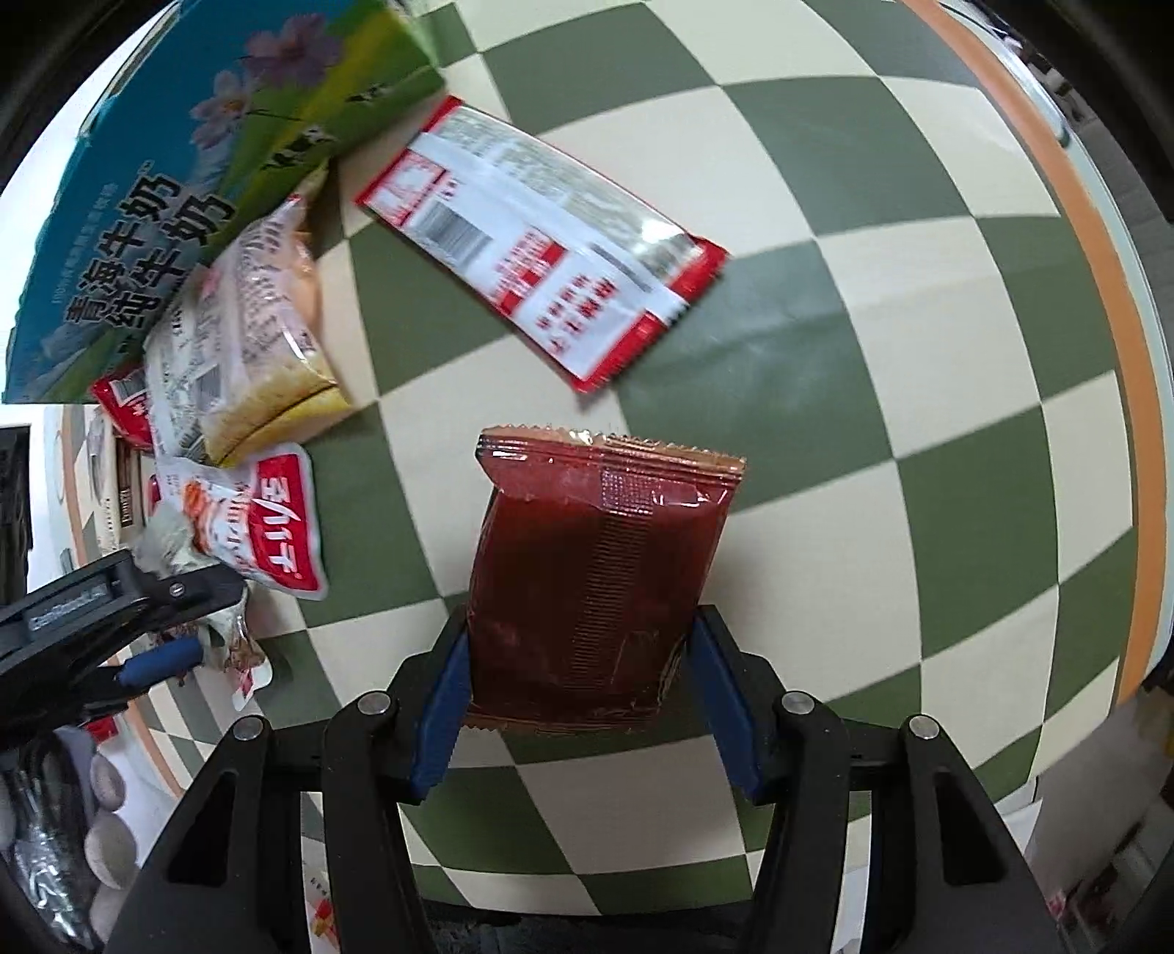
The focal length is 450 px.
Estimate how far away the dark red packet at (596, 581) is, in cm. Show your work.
Real span ≈ 5.4 cm
Edges: (470, 574), (703, 588)
Span in pixels = √((703 - 470)² + (588 - 574)²) = 233 px
Depth = focal length × real span / span in pixels = 450 × 5.4 / 233 = 10.4 cm
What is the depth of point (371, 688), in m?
0.170
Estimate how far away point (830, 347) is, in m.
0.125
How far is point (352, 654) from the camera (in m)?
0.170
